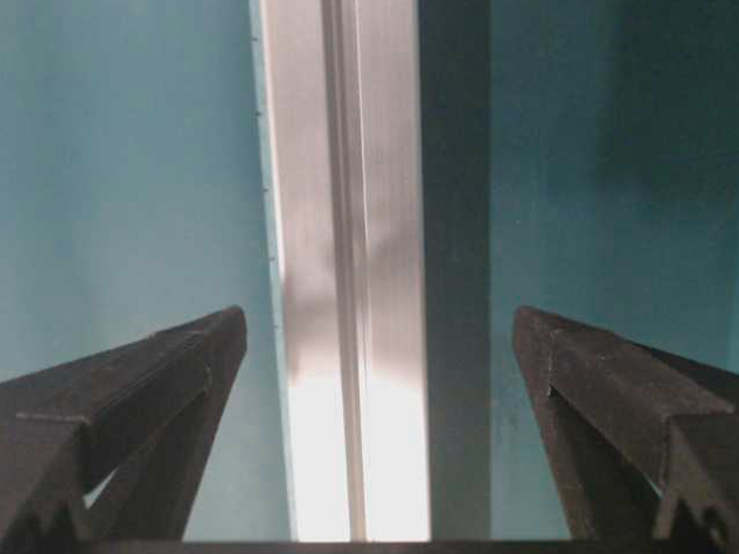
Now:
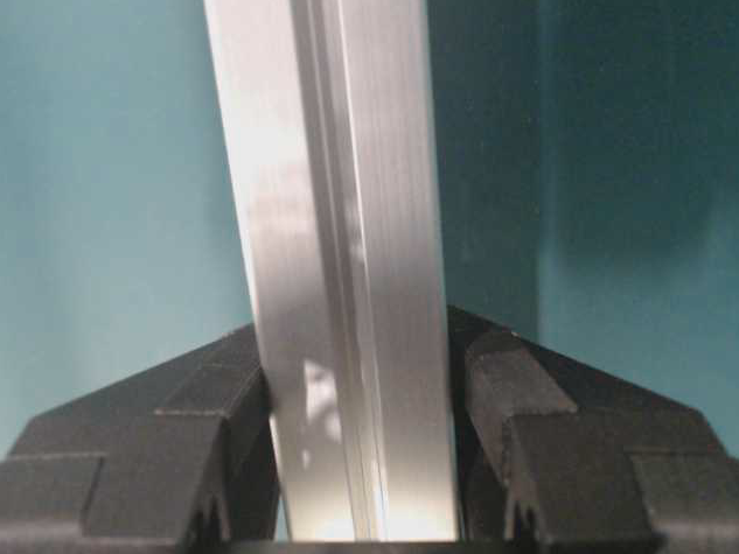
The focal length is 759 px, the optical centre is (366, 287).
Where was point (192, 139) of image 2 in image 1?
[215, 147]
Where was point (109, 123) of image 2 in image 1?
[140, 129]
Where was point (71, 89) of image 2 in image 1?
[108, 97]
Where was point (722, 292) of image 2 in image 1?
[688, 305]
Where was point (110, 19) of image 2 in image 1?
[148, 35]
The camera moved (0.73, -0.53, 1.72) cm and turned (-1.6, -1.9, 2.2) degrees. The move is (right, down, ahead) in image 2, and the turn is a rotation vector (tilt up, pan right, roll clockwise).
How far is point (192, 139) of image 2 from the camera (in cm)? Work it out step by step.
Match in image 1: (215, 147)
Lens distortion: small
Corrected for the turn = (215, 147) rotated by (1.6, 1.9, -2.2) degrees = (235, 131)
Parallax in x = 235 - 192 = 43 px
Pixels from centre = 235 - 366 = -131 px
Depth = (focal length · move right - pixels from centre · move ahead) / parallax = (759 · 0.73 - (-131) · 1.72) / 43 = (554.07 - (-225.32)) / 43 = 779.39 / 43 = 18.1 cm
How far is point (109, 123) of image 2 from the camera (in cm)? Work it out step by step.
Match in image 1: (140, 129)
Lens distortion: small
Corrected for the turn = (140, 129) rotated by (1.6, 1.9, -2.2) degrees = (160, 117)
Parallax in x = 160 - 109 = 51 px
Pixels from centre = 160 - 366 = -206 px
Depth = (focal length · move right - pixels from centre · move ahead) / parallax = (759 · 0.73 - (-206) · 1.72) / 51 = (554.07 - (-354.32)) / 51 = 908.39 / 51 = 17.8 cm
